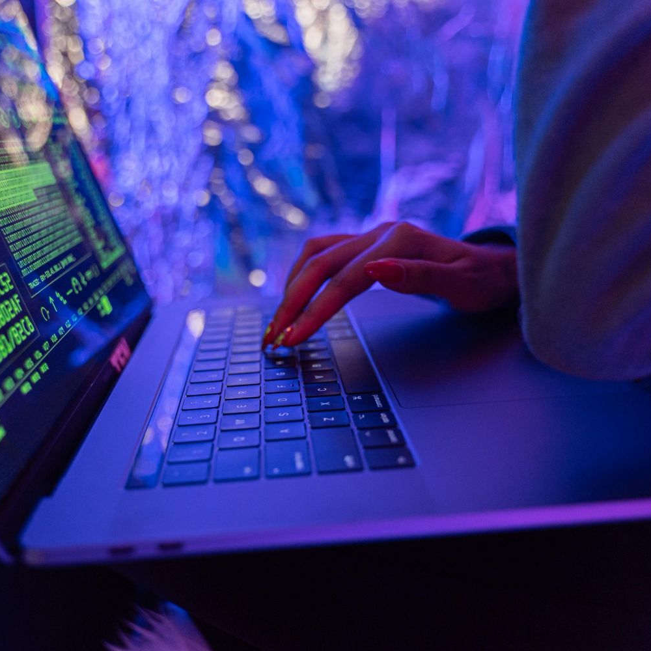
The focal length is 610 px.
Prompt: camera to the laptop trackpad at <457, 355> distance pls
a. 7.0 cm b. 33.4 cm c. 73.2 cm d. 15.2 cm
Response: b.

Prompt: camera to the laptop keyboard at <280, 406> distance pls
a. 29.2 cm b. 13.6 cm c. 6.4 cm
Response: a.

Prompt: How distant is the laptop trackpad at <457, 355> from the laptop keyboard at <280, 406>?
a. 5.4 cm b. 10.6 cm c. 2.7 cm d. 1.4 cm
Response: b.

